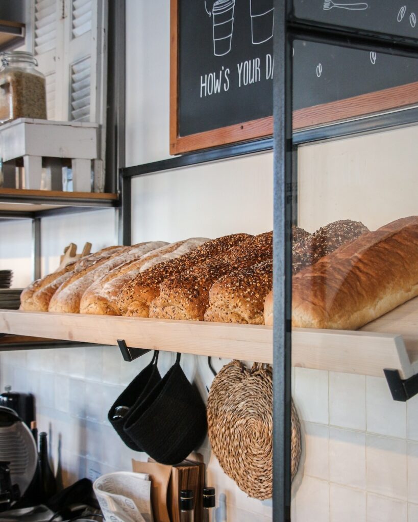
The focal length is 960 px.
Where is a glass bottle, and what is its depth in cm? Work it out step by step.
Location: (46, 470)
Endpoints: (42, 432), (49, 498)
Apparent size = √((49 - 42)² + (498 - 432)²) = 66 px
True size ≈ 22.9 cm
Distance from the camera = focal length · true size / apparent size = 960 · 22.9 / 66 = 333.1 cm
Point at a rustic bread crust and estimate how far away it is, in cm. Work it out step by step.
Location: (162, 271)
Endpoints: (117, 306), (247, 234)
Apparent size = √((247 - 117)² + (306 - 234)²) = 149 px
True size ≈ 35.0 cm
Distance from the camera = focal length · true size / apparent size = 960 · 35.0 / 149 = 225.5 cm
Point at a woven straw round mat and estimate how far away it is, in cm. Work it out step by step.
Location: (246, 426)
Endpoints: (234, 361), (261, 499)
Apparent size = √((261 - 234)² + (499 - 361)²) = 141 px
True size ≈ 36.8 cm
Distance from the camera = focal length · true size / apparent size = 960 · 36.8 / 141 = 250.6 cm
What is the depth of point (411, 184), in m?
1.636
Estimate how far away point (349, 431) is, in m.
1.665
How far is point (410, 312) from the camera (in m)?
1.656
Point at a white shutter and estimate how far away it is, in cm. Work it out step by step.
Location: (80, 90)
Endpoints: (79, 121), (82, 59)
Apparent size = √((82 - 79)² + (121 - 59)²) = 62 px
True size ≈ 20.1 cm
Distance from the camera = focal length · true size / apparent size = 960 · 20.1 / 62 = 311.2 cm
